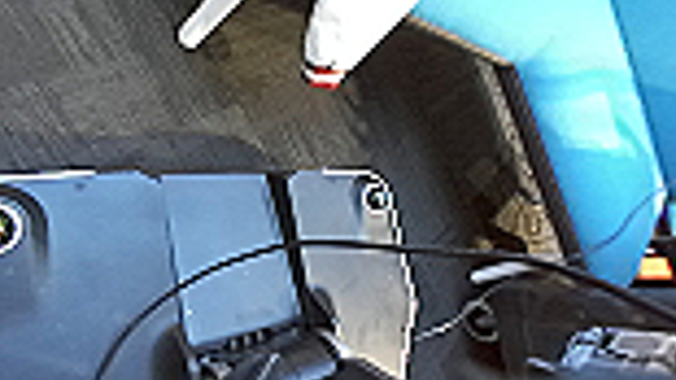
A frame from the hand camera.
Give me the depth of the striped cuff at (324, 76). In meters, please. Tell me briefly.
=> Close to 0.745 m.
Compute the depth of pixel (150, 329) in camera coordinates. In meters, please. Tell me briefly.
=> 0.462 m, roughly.
what is distance of pixel (377, 294) to the camera
In meters, please. Tell me briefly.
=> Looks like 0.670 m.
Report the point-to-point distance between the striped cuff at (324, 76) and pixel (377, 294). In meters, please. Tell me briefly.
=> Roughly 0.412 m in a straight line.
Distance from camera: which is greater, pixel (154, 224) or pixel (385, 155)? Answer in a sentence.
=> Pixel (385, 155) lies farther out.
